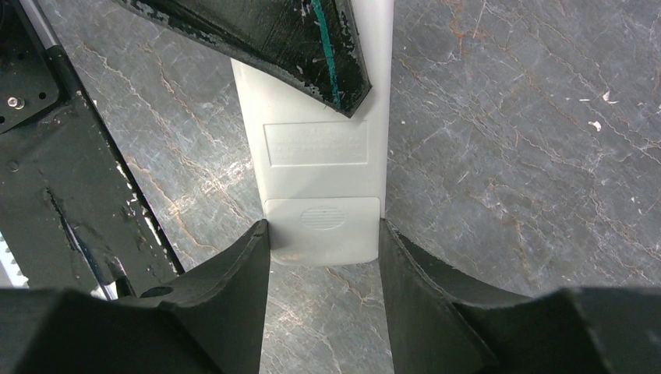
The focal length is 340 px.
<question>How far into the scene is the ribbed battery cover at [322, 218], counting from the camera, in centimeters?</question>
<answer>14.1 centimeters</answer>
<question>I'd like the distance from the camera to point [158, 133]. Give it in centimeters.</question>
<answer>28.5 centimeters</answer>
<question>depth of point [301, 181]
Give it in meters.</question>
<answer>0.133 meters</answer>
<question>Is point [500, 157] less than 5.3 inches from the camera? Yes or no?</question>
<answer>No</answer>
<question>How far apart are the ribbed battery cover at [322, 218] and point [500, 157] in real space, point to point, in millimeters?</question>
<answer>196 millimeters</answer>
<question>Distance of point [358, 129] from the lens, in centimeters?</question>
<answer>12.3 centimeters</answer>
